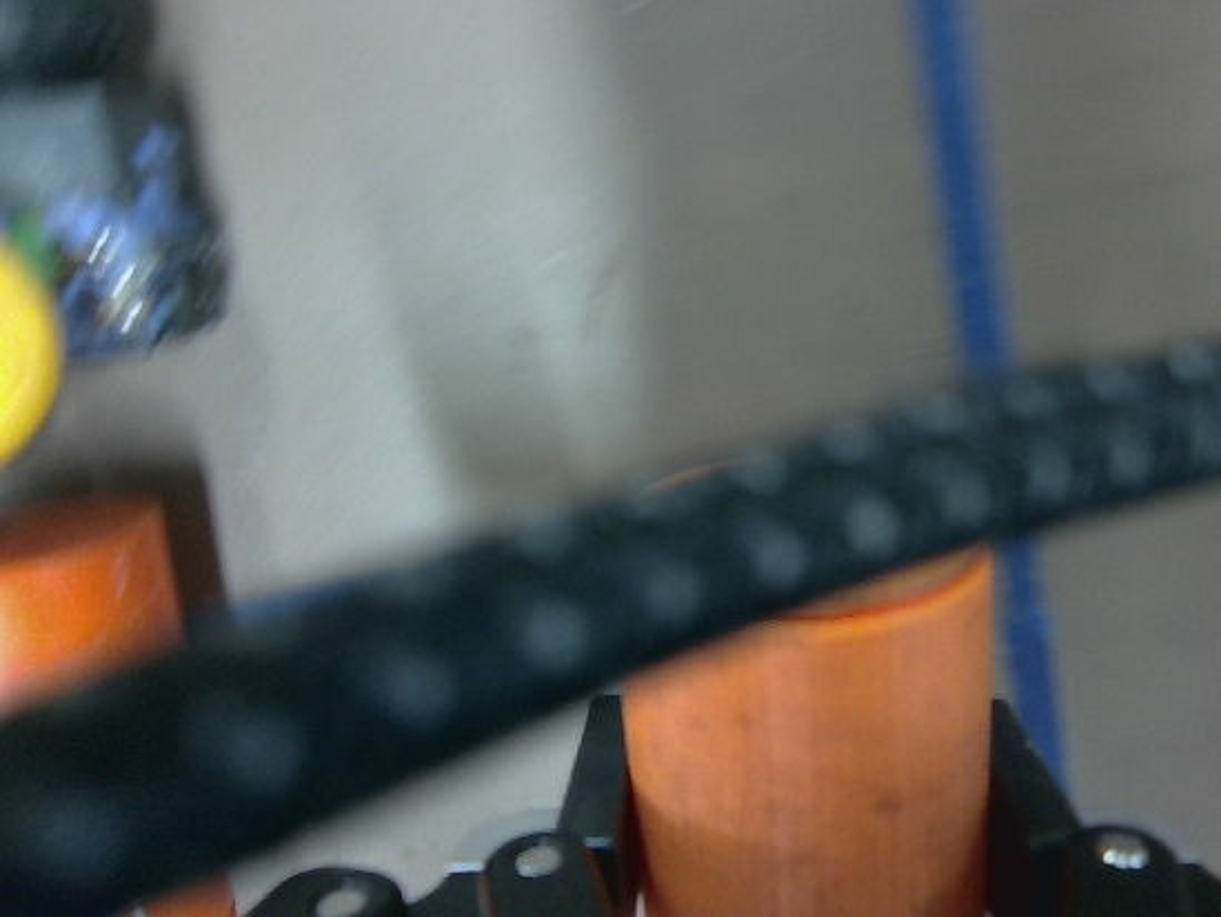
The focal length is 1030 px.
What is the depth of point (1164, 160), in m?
0.197
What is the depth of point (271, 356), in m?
0.195
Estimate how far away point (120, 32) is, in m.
0.172
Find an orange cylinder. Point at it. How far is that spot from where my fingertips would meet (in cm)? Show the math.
Where the fingertips would meet: pixel (796, 757), depth ≈ 16.0 cm
Orange cylinder: pixel (811, 751), depth ≈ 10.9 cm
Forward = object depth - fingertip depth = 10.9 - 16.0 = -5.1 cm
Right of the fingertips ≈ -0.2 cm
Down from the fingertips ≈ -1.9 cm
Total distance = √(forward² + right² + down²) = √((-5.1)² + (-0.2)² + (-1.9)²) = 5.4 cm
